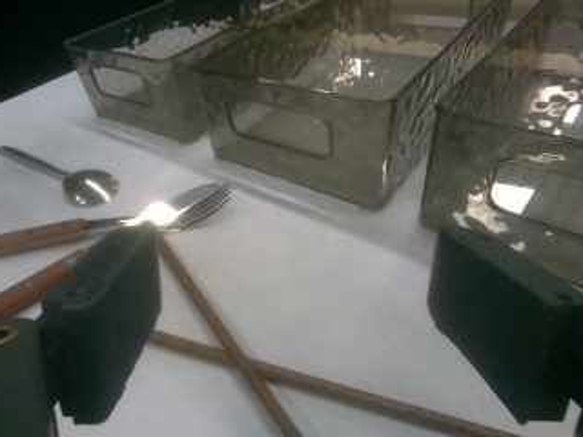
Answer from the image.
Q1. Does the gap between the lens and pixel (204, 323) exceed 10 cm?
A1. yes

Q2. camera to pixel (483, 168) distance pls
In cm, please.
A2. From where the picture was taken, pixel (483, 168) is about 19.8 cm away.

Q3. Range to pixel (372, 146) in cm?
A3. Looking through the camera, pixel (372, 146) is about 23.1 cm away.

